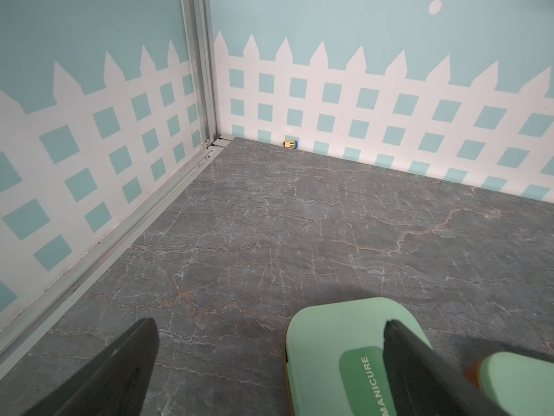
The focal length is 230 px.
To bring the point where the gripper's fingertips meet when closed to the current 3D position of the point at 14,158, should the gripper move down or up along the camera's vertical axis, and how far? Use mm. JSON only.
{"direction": "up", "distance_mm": 91}

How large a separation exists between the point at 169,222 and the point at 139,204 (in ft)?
0.390

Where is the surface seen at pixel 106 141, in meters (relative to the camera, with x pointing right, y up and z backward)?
(-0.221, 0.081, -0.289)

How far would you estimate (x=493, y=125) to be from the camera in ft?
1.199

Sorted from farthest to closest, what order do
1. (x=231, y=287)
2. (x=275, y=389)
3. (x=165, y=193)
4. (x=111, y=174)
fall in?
(x=165, y=193)
(x=111, y=174)
(x=231, y=287)
(x=275, y=389)

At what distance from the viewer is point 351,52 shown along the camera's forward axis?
349 mm

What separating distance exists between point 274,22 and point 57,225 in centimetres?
39.3

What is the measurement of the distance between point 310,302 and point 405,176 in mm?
284

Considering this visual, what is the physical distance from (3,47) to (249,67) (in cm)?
30.3

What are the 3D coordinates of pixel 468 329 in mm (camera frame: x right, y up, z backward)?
(170, -102, -218)

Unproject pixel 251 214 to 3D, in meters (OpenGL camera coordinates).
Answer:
(-0.034, -0.007, -0.305)

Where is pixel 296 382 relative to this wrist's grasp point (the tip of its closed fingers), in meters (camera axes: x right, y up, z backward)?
(0.016, -0.057, -0.057)

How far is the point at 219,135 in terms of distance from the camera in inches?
19.51

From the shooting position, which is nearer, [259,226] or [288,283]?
[288,283]

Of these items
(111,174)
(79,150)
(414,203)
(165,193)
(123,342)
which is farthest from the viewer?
(165,193)

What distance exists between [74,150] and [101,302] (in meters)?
0.165

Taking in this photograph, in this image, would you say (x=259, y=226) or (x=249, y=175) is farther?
(x=249, y=175)

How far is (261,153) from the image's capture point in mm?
421

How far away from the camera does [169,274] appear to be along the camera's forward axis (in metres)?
0.233

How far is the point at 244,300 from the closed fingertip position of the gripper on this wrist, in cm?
13.1

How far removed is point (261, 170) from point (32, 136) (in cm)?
27.0

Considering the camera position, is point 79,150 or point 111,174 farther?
point 111,174

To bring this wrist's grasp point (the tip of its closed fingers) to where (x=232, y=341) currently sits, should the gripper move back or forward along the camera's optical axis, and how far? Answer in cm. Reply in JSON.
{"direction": "forward", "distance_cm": 9.8}

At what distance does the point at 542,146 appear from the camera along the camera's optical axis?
36.5 centimetres

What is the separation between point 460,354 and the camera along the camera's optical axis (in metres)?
0.202

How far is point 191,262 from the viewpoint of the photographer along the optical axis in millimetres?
246

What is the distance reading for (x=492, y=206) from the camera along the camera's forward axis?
1.160ft
